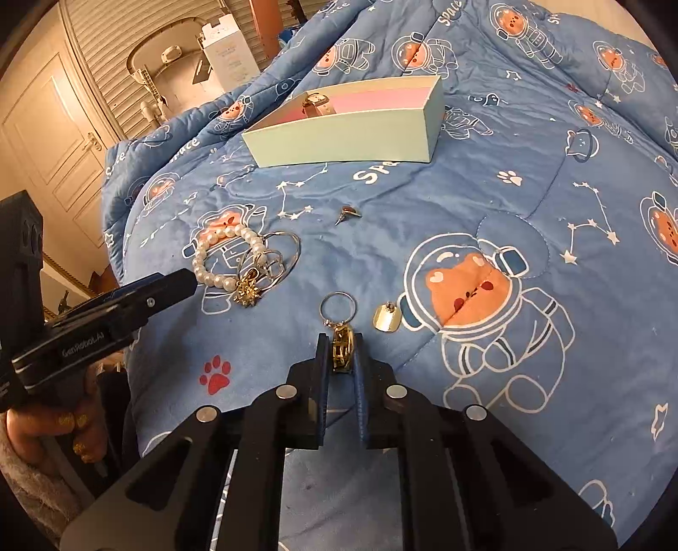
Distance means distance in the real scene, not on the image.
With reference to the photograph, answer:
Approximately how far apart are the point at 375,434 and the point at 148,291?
0.134m

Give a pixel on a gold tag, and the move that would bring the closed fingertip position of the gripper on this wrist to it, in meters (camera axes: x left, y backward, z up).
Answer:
[387, 318], offset (-0.023, 0.002, 0.014)

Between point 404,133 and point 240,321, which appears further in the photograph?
point 404,133

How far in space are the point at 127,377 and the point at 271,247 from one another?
0.160 meters

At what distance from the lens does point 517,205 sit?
5.81 inches

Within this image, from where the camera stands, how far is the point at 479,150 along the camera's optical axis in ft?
0.634

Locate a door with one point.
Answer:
[55,140]

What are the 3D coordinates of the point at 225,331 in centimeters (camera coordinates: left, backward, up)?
(6.6, -14.0, -3.4)

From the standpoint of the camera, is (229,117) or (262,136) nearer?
(262,136)

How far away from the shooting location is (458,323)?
11.4 centimetres

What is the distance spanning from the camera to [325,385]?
3.39 inches

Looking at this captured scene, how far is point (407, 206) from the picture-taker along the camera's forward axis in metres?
0.171

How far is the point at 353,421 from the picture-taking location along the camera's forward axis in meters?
0.098

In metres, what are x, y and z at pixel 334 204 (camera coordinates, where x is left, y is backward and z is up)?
(0.003, -0.190, 0.051)

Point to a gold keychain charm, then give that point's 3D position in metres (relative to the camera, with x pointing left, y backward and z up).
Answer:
(342, 347), at (-0.002, -0.120, -0.035)

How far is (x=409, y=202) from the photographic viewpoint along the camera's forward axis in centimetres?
17.2

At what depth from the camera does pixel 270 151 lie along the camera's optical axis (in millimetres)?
257

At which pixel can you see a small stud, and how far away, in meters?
(345, 212), 0.178 meters

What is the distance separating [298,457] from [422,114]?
22.6 cm

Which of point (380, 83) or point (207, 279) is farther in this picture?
point (380, 83)

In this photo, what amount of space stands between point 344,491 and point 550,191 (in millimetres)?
232
